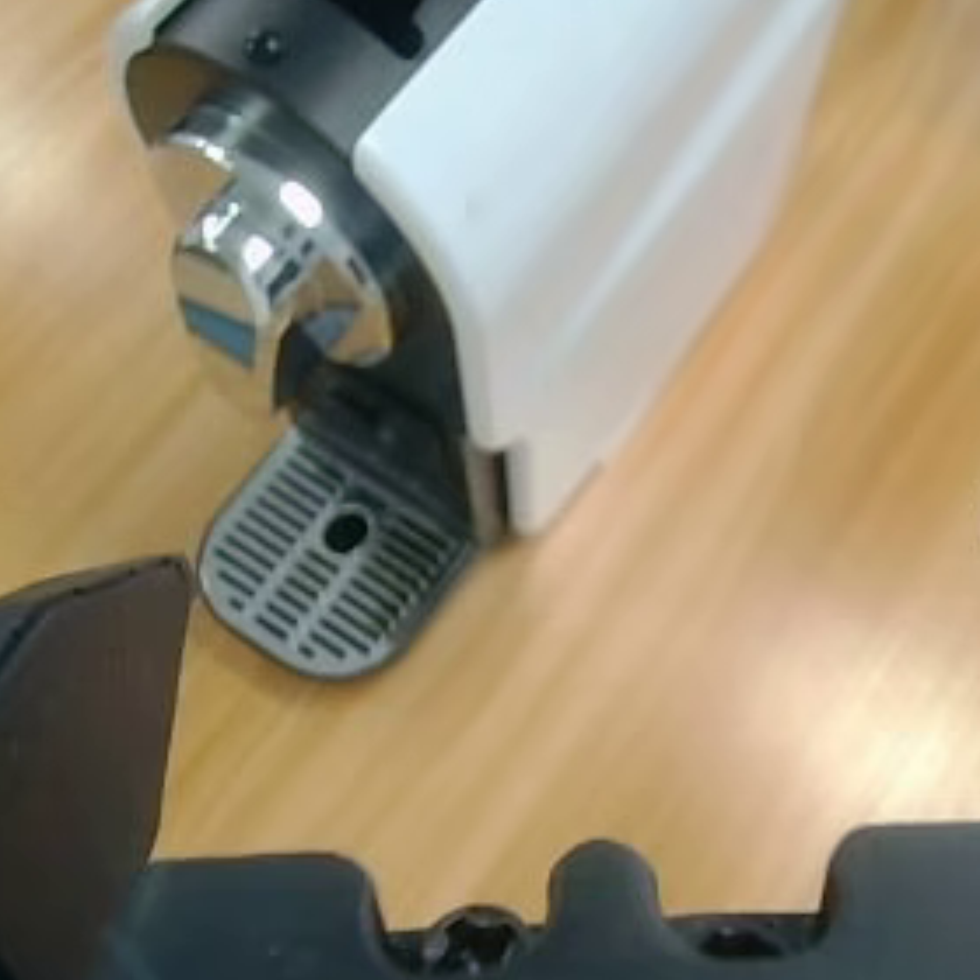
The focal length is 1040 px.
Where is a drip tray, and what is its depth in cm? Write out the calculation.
Pixel: (323, 565)
Endpoints: (230, 508), (417, 625)
Span in pixels = √((417 - 230)² + (625 - 508)²) = 221 px
Real span ≈ 7.9 cm
Depth = focal length · real span / span in pixels = 1040 · 7.9 / 221 = 37.2 cm
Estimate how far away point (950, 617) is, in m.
0.400
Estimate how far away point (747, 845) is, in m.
0.373
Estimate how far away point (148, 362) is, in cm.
40.7
